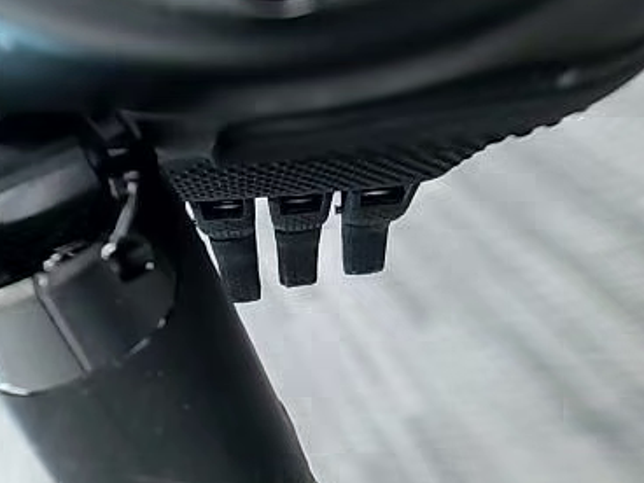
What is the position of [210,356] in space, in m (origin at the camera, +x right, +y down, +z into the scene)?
(-0.015, 0.015, 0.069)

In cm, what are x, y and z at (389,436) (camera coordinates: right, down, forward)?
(11.0, 31.5, 85.3)

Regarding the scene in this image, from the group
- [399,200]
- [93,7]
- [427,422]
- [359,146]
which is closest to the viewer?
[93,7]

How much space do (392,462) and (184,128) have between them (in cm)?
85.9

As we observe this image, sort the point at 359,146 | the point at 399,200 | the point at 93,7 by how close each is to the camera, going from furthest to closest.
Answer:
the point at 399,200 → the point at 359,146 → the point at 93,7

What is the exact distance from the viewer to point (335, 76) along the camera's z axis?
0.056 m

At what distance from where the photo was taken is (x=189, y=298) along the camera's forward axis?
66 millimetres

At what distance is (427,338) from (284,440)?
0.825 metres

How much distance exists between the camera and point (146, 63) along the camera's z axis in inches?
1.96

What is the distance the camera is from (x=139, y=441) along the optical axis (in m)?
0.065

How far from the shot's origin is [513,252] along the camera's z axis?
2.759 feet

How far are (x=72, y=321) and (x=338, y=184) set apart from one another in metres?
0.046

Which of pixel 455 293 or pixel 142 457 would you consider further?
pixel 455 293

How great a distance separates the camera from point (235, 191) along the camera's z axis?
3.25 inches

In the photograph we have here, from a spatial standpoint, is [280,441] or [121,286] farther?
[280,441]

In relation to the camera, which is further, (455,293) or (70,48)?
(455,293)

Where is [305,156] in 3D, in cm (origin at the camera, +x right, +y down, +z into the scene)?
(-0.2, -1.0, 6.8)

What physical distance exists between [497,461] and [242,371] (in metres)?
0.749

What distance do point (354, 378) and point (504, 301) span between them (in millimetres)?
281

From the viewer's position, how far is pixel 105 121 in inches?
2.22

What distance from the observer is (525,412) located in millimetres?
730

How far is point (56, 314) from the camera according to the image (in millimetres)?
56

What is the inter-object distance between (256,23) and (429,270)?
899 mm
